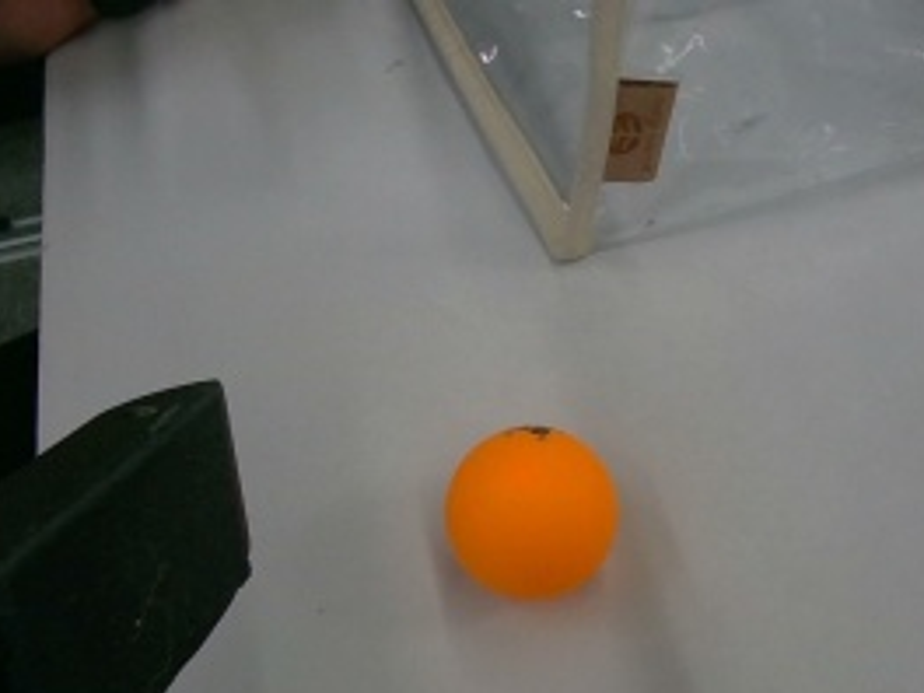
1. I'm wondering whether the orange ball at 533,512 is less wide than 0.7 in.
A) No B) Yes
A
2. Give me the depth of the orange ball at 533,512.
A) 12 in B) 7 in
B
